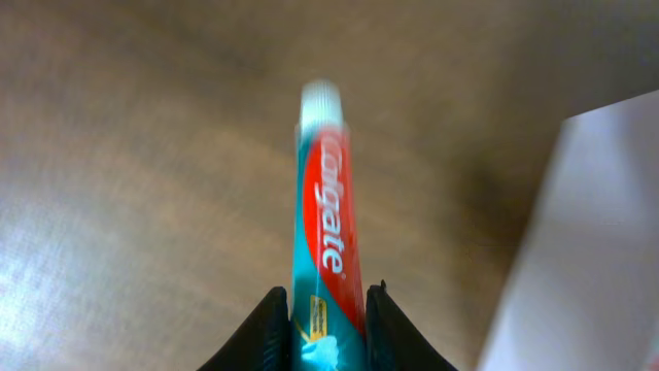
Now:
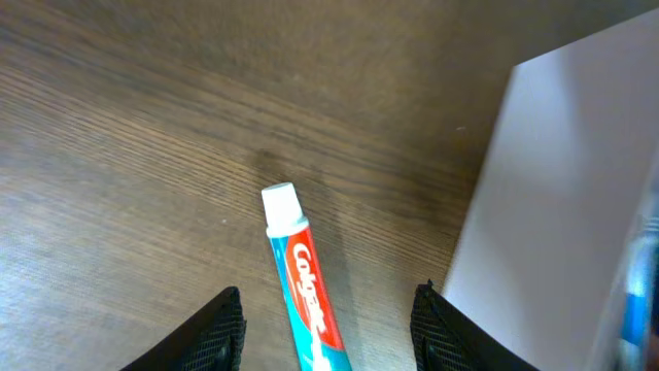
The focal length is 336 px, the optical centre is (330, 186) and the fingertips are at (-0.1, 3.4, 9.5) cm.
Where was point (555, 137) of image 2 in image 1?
[614, 192]
